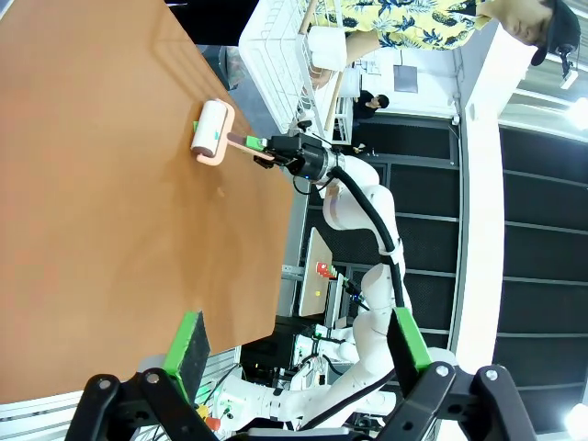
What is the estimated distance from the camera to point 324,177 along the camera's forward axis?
72.3 cm

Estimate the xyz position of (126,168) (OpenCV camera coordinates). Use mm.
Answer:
(-234, -79, 422)

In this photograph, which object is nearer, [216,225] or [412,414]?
[412,414]

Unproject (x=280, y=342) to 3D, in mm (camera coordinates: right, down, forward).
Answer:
(-82, 737, 2015)

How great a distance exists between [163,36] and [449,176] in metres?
3.968

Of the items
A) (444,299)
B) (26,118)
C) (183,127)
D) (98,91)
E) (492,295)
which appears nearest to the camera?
(26,118)

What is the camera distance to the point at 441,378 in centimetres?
10.2

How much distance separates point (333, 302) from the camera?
2982 millimetres

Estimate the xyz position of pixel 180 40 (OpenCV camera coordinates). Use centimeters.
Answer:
(-19.6, -31.9, 49.3)

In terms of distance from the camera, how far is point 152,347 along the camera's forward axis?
50.8 cm

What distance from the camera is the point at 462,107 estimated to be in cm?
360.2

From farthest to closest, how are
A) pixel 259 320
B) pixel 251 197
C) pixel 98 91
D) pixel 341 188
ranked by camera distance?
1. pixel 259 320
2. pixel 251 197
3. pixel 341 188
4. pixel 98 91

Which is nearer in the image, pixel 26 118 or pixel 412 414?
pixel 412 414

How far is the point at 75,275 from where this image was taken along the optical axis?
344mm

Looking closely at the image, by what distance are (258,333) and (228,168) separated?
0.590 m

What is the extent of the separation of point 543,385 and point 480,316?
1.429 m

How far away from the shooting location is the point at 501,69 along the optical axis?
2.633m

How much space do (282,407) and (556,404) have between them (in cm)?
428.5

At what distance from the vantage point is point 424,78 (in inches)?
148.06

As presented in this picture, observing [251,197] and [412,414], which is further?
[251,197]

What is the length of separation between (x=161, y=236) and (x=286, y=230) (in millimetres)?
803

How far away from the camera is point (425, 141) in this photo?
392.5cm

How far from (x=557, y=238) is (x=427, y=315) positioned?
1.956m
